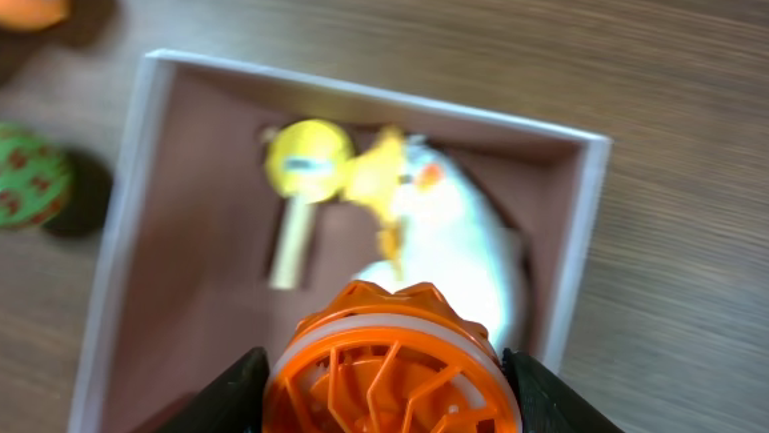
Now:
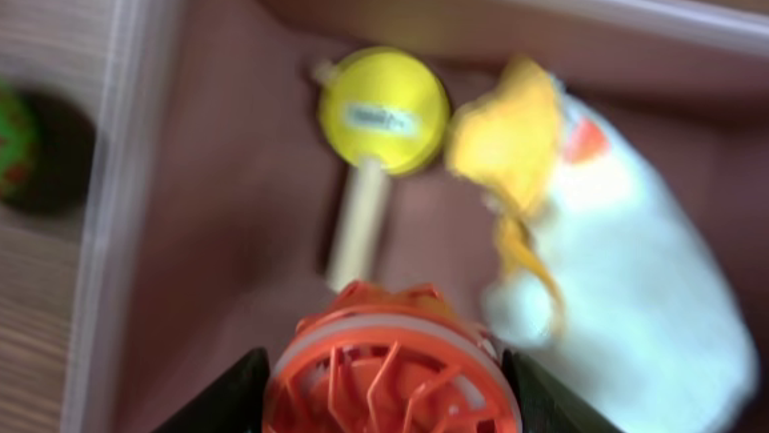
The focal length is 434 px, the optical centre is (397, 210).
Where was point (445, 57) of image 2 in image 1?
[347, 123]
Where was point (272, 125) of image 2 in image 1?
[235, 171]
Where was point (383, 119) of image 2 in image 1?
[307, 166]
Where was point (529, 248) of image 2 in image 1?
[397, 249]
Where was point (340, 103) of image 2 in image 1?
[279, 156]
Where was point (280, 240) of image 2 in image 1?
[239, 253]
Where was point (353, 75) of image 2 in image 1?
[288, 137]
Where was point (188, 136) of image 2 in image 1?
[167, 176]
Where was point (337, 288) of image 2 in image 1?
[279, 288]
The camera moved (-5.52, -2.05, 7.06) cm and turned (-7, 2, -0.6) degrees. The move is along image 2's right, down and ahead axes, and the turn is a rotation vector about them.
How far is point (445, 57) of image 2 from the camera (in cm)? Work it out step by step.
Same point in image 1: (347, 123)
Lens distortion: small
With the camera's turn undone = (347, 123) rotated by (7, -2, 0.6) degrees = (331, 65)
Parallax in x = 331 − 445 = -114 px
Pixels from centre = 331 − 397 = -66 px
Depth = (focal length × move right − pixels from centre × move ahead) ÷ parallax = (434 × (-5.52) − (-66) × 7.06) ÷ (-114) = (-2395.68 − (-465.96)) ÷ (-114) = -1929.72 ÷ (-114) = 16.9 cm
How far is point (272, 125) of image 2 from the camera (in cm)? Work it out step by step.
Same point in image 1: (235, 171)
Lens distortion: small
With the camera's turn undone = (235, 171) rotated by (7, -2, 0.6) degrees = (215, 114)
Parallax in x = 215 − 272 = -57 px
Pixels from centre = 215 − 397 = -182 px
Depth = (focal length × move right − pixels from centre × move ahead) ÷ parallax = (434 × (-5.52) − (-182) × 7.06) ÷ (-57) = (-2395.68 − (-1284.92)) ÷ (-57) = -1110.76 ÷ (-57) = 19.5 cm
